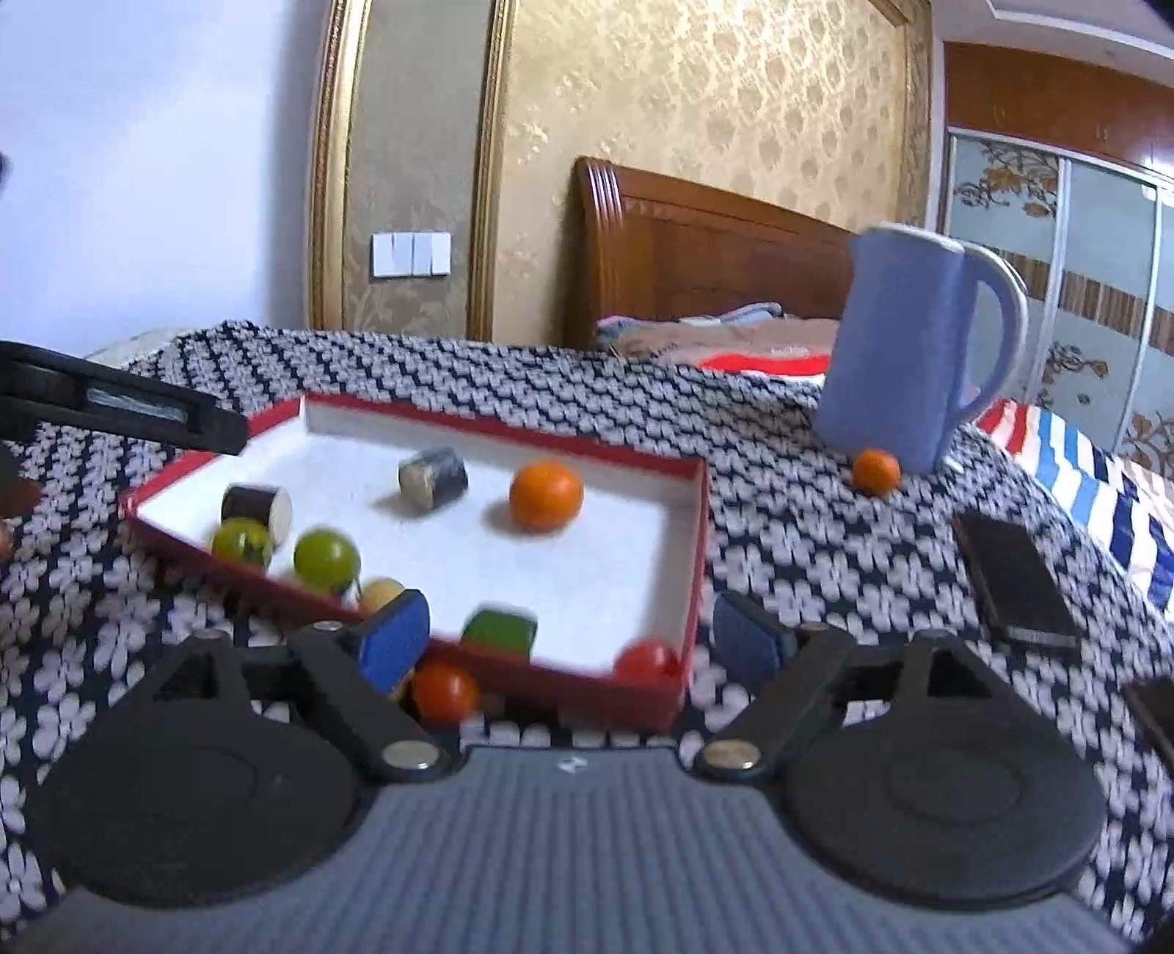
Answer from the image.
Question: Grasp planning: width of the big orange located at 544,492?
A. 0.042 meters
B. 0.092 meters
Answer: A

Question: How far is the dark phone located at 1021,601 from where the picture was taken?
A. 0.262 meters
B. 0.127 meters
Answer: A

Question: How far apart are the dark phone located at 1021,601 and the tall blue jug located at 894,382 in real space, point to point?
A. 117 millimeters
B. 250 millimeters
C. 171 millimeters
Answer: B

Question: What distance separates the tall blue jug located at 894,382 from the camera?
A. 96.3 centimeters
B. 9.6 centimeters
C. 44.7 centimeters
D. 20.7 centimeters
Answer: C

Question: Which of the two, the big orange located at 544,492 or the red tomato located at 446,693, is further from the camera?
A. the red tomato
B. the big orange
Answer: B

